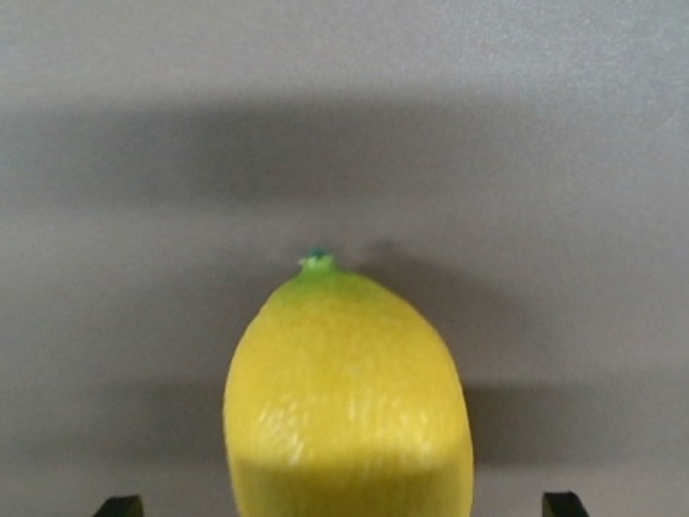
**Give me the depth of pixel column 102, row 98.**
20.3 centimeters

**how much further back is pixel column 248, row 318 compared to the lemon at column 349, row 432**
6.0 centimeters

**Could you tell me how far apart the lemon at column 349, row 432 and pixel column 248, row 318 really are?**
7.1 centimeters

